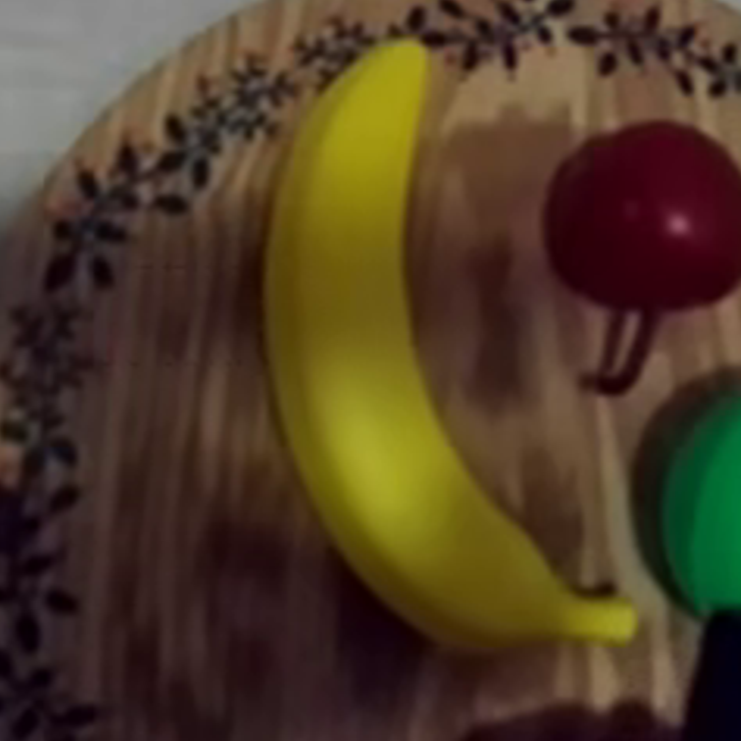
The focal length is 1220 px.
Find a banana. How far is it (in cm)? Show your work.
Position in the image: (436, 545)
Edge pixels: (307, 113), (504, 646)
Apparent size = sqrt((504 - 307)**2 + (646 - 113)**2) = 568 px
Real size ~ 12.6 cm
Distance from the camera = focal length * real size / apparent size = 1220 * 12.6 / 568 = 27.1 cm
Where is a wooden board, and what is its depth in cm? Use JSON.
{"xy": [223, 714], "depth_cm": 26.4}
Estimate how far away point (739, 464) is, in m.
0.259
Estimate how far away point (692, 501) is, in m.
0.268
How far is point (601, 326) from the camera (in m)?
0.300
